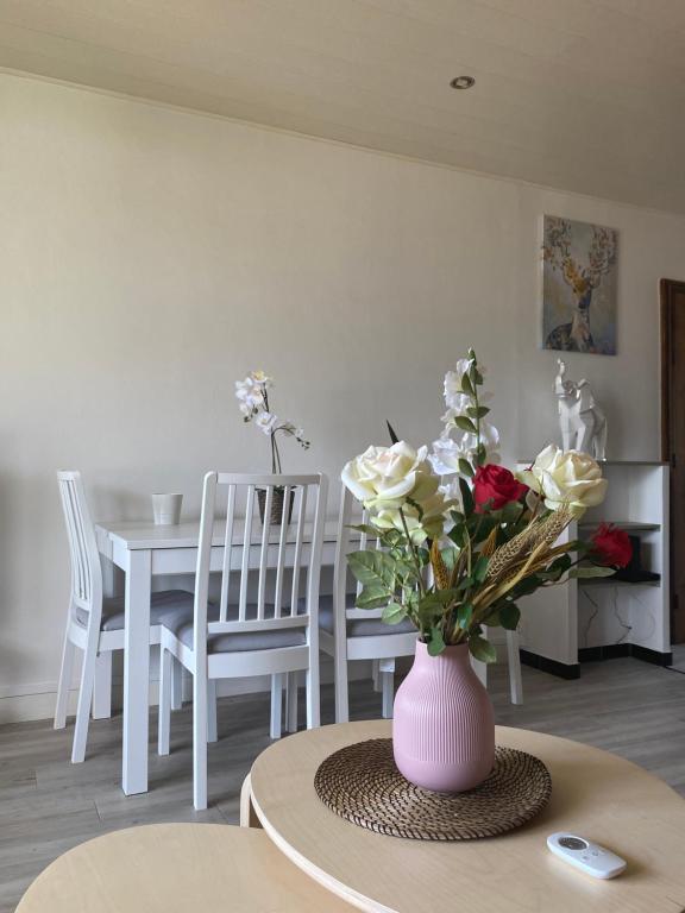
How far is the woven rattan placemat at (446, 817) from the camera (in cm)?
104.4
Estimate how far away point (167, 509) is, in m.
2.859
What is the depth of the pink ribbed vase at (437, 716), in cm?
102.3
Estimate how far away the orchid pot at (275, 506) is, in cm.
296.7
